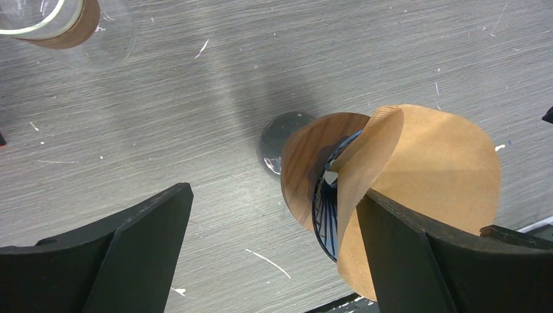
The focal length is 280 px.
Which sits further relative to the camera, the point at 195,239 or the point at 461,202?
the point at 195,239

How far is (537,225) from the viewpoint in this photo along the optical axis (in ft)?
1.59

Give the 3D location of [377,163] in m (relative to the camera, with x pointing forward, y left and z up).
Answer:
(0.129, -0.047, -0.003)

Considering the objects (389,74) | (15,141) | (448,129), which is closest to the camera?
(448,129)

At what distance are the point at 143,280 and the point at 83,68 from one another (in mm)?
272

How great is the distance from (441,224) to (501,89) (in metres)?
0.44

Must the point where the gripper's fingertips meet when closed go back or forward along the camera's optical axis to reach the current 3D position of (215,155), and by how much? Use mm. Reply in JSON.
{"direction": "forward", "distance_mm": 181}

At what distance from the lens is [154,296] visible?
0.349 ft

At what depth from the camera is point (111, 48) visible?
284mm

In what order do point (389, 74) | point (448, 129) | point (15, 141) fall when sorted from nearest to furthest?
point (448, 129) < point (15, 141) < point (389, 74)

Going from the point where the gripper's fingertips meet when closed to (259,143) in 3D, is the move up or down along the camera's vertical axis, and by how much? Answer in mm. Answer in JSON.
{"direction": "up", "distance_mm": 35}

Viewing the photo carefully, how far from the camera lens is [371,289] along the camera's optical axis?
0.15 m

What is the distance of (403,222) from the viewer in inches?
3.71

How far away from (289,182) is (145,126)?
19.0 cm

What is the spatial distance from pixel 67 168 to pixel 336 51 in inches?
12.94

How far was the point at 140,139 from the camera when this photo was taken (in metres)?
0.31

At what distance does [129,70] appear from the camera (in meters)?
0.29

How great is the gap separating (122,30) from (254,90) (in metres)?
0.15

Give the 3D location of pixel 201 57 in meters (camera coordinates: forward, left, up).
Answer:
(0.306, 0.082, 0.110)

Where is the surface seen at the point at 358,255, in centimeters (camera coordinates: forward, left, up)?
(15.0, -4.4, -5.2)

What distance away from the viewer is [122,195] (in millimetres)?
315

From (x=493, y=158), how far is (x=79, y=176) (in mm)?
362

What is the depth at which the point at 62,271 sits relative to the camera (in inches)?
2.37

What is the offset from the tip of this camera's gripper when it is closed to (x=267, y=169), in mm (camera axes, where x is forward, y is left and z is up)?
(199, 8, 4)

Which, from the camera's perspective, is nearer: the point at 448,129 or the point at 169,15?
the point at 448,129

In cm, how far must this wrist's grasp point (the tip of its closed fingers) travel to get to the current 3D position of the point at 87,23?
18.0

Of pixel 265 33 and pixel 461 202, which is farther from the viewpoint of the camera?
pixel 265 33
